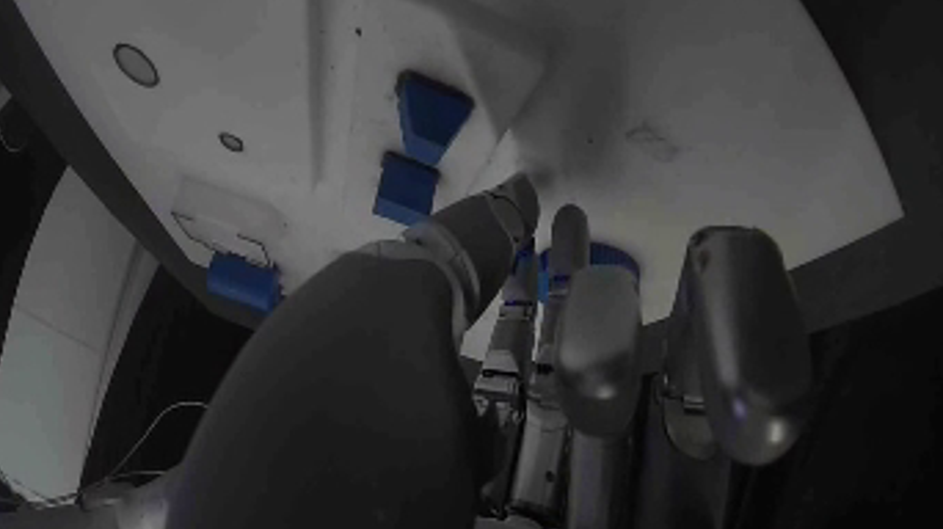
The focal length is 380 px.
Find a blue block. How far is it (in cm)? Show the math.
Position in the image: (428, 114)
Opposite edges: (400, 110), (456, 134)
Apparent size = √((456 − 400)² + (134 − 110)²) = 61 px
Real size ≈ 1.7 cm
Distance = focal length × real size ÷ apparent size = 380 × 1.7 ÷ 61 = 10.6 cm
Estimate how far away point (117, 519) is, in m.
0.470
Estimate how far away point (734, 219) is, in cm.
13.0
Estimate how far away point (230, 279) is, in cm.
30.2
